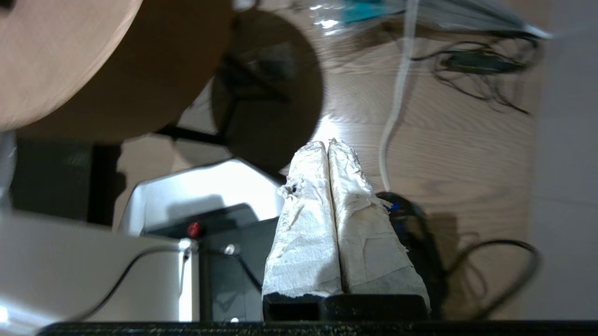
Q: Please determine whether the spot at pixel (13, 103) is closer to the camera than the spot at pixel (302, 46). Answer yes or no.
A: Yes.
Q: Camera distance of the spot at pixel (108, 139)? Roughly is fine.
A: 16 in.
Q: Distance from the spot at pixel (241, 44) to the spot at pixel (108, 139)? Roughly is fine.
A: 22 in.
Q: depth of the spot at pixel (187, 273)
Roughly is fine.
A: 16 in.
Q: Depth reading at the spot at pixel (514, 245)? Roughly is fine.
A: 30 in.
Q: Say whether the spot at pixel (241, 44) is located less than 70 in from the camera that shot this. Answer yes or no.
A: Yes.
